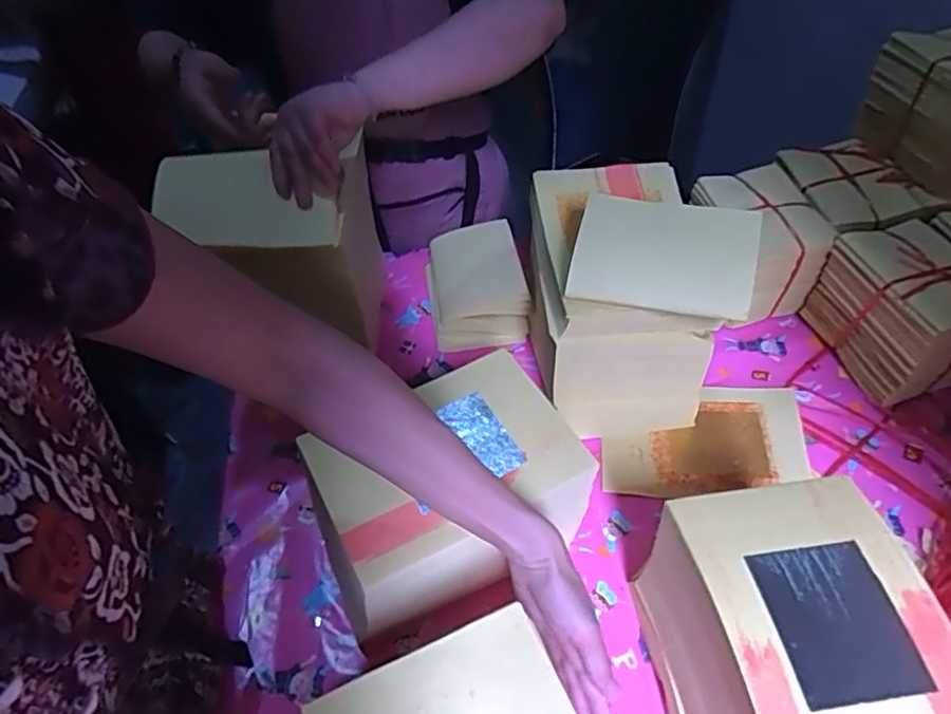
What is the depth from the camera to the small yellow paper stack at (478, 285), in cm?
84.8
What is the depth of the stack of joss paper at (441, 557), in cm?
60.7
